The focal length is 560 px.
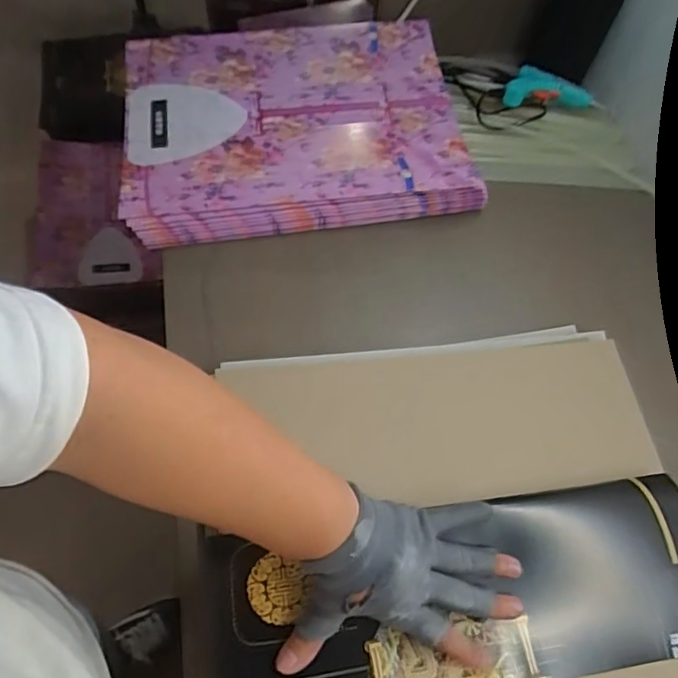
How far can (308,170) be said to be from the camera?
63.6 centimetres

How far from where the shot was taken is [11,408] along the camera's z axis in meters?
0.229

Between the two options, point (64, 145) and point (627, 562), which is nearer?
point (627, 562)

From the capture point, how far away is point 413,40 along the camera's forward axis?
0.746m

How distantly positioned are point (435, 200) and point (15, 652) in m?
0.548

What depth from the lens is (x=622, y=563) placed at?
0.455 meters

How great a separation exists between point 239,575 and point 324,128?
19.82 inches

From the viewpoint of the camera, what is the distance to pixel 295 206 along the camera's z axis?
0.618m

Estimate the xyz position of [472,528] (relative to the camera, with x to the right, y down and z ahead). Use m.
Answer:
(0.108, 0.153, 0.456)

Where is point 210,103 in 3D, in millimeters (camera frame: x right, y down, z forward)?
(-159, -289, 693)

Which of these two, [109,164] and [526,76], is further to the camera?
[109,164]

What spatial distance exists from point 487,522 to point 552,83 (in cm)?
58.1

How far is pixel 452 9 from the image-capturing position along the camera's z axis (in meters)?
0.759

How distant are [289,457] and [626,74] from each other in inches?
29.05

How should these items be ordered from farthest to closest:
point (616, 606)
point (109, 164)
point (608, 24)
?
point (109, 164)
point (608, 24)
point (616, 606)

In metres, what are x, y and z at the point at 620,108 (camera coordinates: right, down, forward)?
(0.391, -0.321, 0.784)

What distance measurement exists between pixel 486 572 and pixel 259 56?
2.142 ft

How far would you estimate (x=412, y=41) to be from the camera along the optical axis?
746mm

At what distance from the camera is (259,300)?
0.585 m

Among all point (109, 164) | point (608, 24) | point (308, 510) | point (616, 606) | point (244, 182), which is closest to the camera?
point (308, 510)

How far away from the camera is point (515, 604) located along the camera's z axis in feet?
1.427

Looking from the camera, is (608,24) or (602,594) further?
(608,24)

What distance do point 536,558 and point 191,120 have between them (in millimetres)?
594
